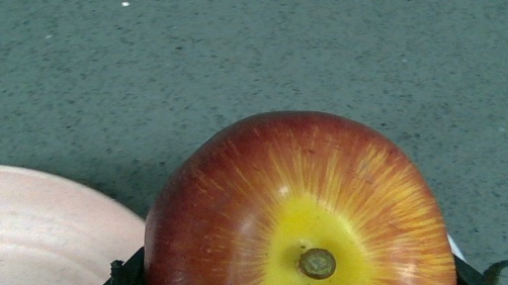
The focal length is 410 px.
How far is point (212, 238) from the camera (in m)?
0.077
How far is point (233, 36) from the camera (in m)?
0.264
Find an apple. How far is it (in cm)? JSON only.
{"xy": [301, 268], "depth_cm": 7.6}
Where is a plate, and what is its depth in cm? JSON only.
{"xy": [24, 241], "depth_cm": 18.3}
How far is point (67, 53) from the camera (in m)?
0.234
